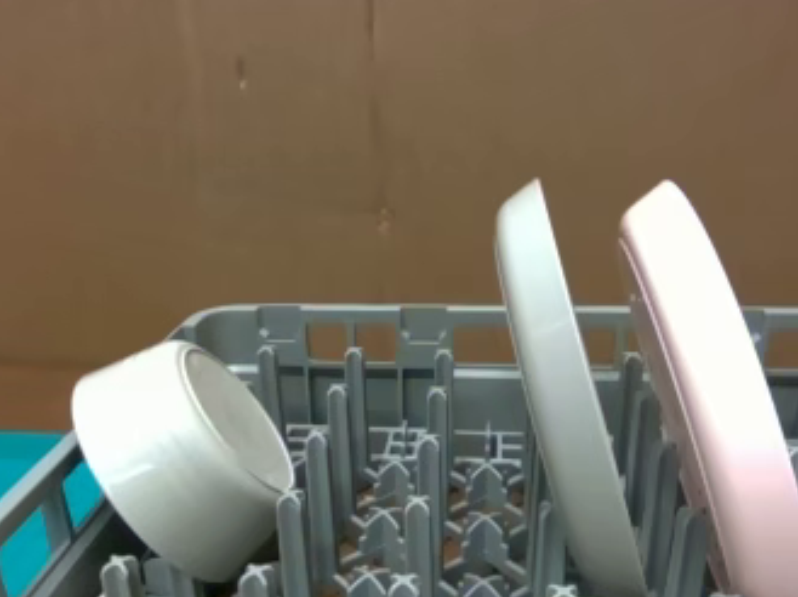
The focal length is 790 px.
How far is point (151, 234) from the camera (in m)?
0.66
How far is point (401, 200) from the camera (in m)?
0.59
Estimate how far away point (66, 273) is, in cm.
69.5
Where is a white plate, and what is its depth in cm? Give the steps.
Location: (546, 340)
Opposite edges: (531, 412), (594, 395)
Span in pixels = √((594 - 531)² + (412 - 395)²) = 65 px
Physical span ≈ 2.1 cm
Distance = focal length · physical span / span in pixels = 790 · 2.1 / 65 = 25.5 cm
